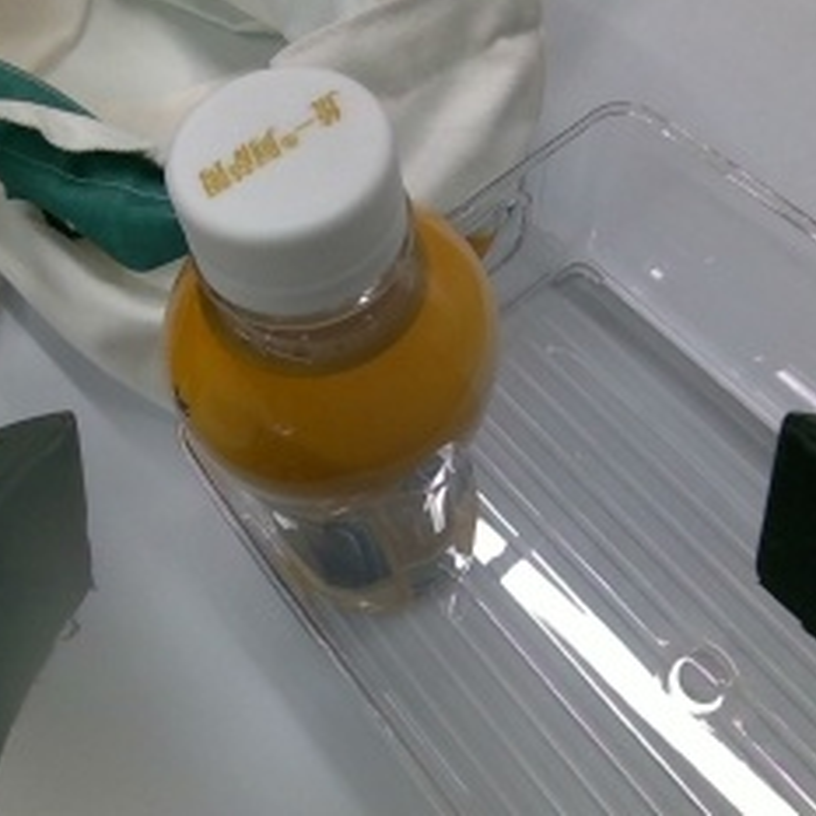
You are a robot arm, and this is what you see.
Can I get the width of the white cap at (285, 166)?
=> 2.7 cm
